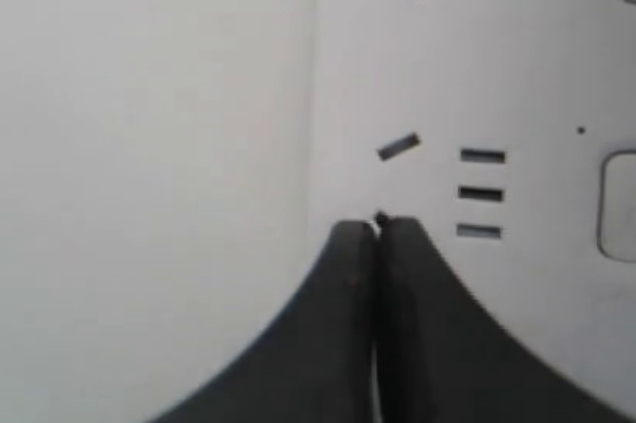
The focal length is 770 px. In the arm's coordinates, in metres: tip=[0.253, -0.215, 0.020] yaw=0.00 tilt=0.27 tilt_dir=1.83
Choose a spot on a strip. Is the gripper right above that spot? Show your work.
Strip: at (546, 61)
Spot straight below the gripper: (391, 239)
Error right in the image ~ 0.027 m
Error up in the image ~ 0.038 m
Image right, in the arm's axes = (cos(yaw), sin(yaw)) = (cos(0.00), sin(0.00)) = (1.000, 0.000)
Image up, in the arm's axes = (-sin(yaw), cos(yaw)) = (0.000, 1.000)
Move = error right * image right + error up * image up = 0.027 * (1.000, 0.000) + 0.038 * (0.000, 1.000) = (0.027, 0.038) m
Goal = tip + move = (0.253, -0.215) + (0.027, 0.038) = (0.280, -0.177) m
Length of the move = sqrt(0.027**2 + 0.038**2) = 0.047 m
Lined up (within 0.02 m)? 0.047 >= 0.02, so no
